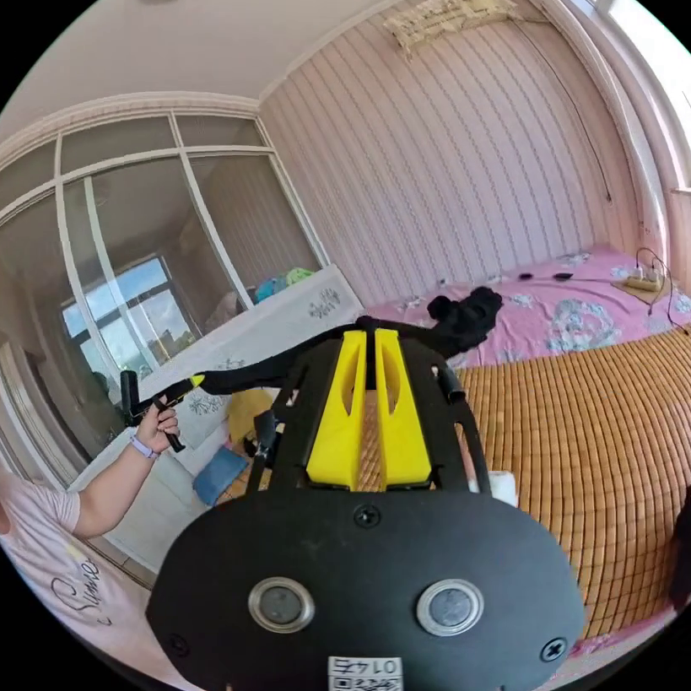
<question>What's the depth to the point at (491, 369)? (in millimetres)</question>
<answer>Roughly 814 millimetres.</answer>
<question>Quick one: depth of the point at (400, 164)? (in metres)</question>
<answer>It's roughly 1.452 metres from the lens.</answer>
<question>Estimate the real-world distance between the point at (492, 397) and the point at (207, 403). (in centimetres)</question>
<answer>approx 139.0 centimetres</answer>
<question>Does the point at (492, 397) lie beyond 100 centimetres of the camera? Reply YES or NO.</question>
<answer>NO</answer>
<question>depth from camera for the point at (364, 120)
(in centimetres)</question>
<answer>It's 135.4 centimetres away.</answer>
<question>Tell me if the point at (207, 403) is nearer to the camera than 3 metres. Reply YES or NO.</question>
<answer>YES</answer>
